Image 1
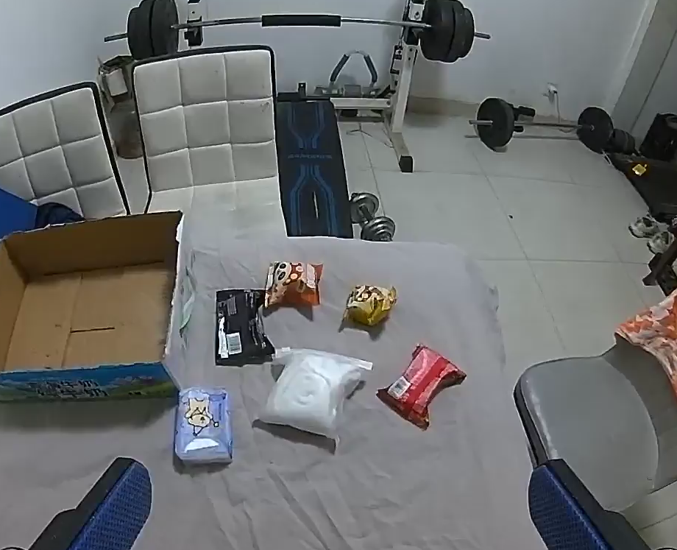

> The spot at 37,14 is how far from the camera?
approximately 117.1 centimeters
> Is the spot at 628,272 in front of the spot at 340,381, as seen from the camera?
no
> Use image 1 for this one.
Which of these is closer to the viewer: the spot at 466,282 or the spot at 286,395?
the spot at 286,395
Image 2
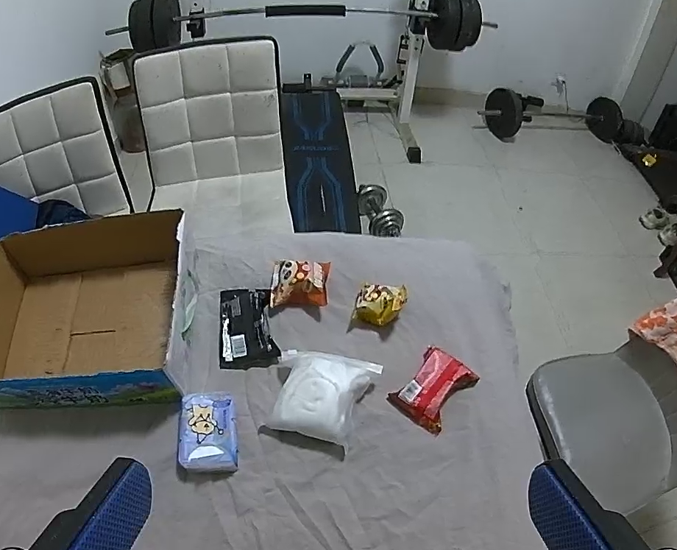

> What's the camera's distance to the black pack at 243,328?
approximately 63.8 centimeters
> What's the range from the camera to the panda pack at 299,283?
approximately 66.2 centimeters
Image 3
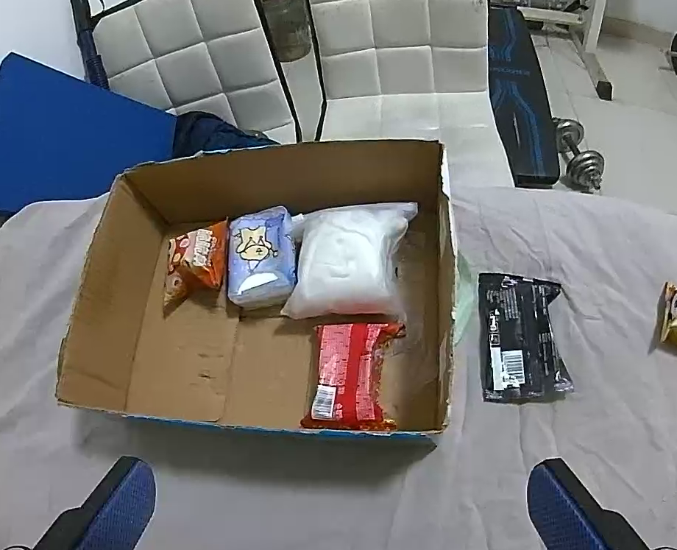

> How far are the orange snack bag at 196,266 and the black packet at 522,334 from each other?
approximately 32.4 centimeters
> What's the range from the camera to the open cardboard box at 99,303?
approximately 41.8 centimeters
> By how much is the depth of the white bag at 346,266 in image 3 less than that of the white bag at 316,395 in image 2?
15.5 centimeters
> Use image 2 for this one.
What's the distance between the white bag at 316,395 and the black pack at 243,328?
approximately 15.3 centimeters
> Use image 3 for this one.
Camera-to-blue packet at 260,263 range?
approximately 46.0 centimeters
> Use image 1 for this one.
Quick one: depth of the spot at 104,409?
approximately 56.5 centimeters
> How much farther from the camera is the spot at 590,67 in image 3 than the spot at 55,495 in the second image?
119.0 centimeters
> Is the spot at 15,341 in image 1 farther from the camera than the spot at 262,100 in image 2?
no
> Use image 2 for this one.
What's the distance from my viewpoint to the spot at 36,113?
approximately 97.9 centimeters
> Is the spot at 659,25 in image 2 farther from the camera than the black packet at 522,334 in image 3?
yes
